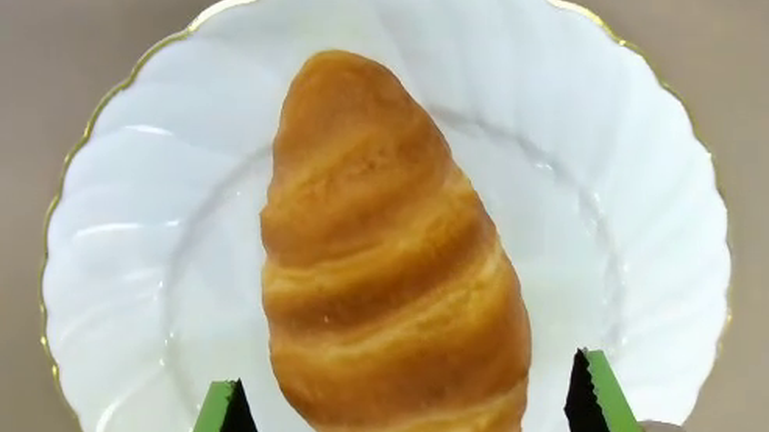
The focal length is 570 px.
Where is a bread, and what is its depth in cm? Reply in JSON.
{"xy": [387, 278], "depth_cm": 12.4}
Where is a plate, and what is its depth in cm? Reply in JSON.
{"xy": [612, 152], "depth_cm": 14.8}
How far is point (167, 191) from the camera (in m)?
0.148
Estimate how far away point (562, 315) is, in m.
0.167
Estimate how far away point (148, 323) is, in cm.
16.2
